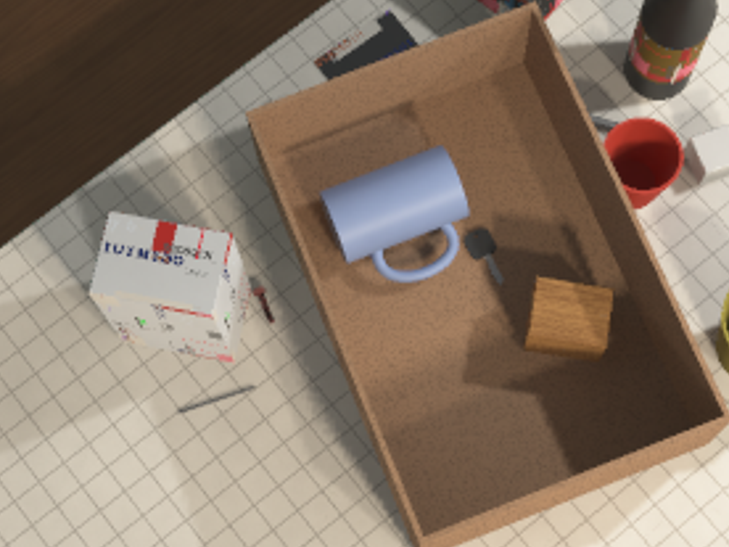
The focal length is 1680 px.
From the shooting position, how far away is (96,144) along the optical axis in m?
2.149

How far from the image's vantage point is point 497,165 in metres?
1.486

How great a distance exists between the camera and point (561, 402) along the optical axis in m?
1.429

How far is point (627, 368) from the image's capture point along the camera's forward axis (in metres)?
1.435

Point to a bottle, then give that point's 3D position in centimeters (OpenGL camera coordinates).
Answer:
[674,25], at (25.1, 20.1, -135.7)

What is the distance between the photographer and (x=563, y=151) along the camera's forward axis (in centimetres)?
148.8

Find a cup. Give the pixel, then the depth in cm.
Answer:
(645, 157), 147.1 cm

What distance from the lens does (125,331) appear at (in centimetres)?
141.0

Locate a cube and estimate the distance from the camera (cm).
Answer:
[714,154], 145.0 cm

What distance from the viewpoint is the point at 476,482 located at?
1.413 metres

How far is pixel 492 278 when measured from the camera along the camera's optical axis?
1459 mm
